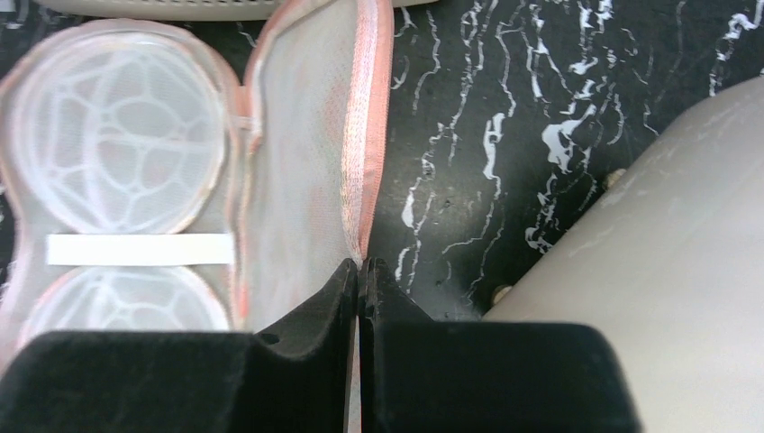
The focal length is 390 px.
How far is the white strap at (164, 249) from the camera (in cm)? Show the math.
Physical size ≈ 13.4 cm
Edge pixels: (47, 249), (234, 249)
Apparent size = 234 − 47 = 187 px
Distance from the camera = focal length × physical size / apparent size = 390 × 13.4 / 187 = 27.9 cm
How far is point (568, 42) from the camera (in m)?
0.305
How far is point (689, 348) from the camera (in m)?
0.117
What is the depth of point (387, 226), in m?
0.304
